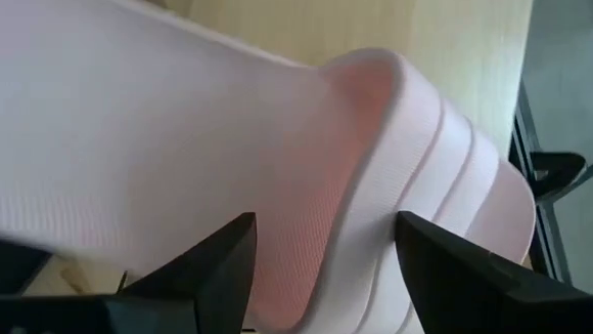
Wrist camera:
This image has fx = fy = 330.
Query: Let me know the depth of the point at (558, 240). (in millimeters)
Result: ~1875 millimeters.
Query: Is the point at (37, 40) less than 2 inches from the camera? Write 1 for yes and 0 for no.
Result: 0
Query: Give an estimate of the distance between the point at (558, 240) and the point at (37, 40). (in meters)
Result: ~2.42 meters.
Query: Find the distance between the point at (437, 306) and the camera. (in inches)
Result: ~3 inches.
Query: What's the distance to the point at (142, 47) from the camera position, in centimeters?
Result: ~13 centimeters.
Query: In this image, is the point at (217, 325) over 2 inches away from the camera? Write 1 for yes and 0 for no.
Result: 1
